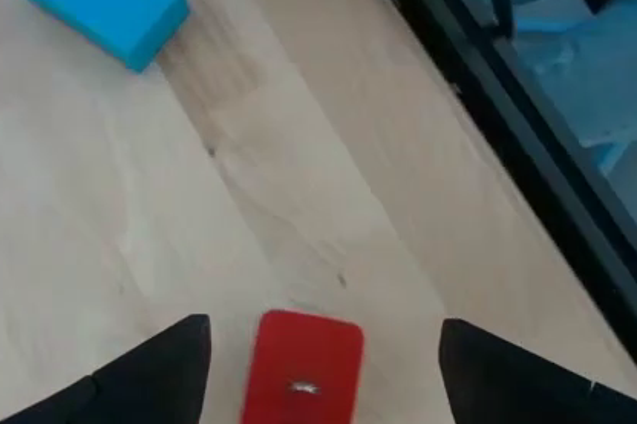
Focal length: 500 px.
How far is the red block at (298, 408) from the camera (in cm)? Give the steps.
Real span ≈ 2.6 cm
Opposite edges: (246, 400), (353, 418)
Apparent span = √((353 - 246)² + (418 - 400)²) = 109 px
Distance from the camera = focal length · real span / apparent span = 500 · 2.6 / 109 = 11.9 cm
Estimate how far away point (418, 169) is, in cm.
18.8
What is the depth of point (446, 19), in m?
0.20
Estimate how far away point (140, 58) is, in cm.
18.9
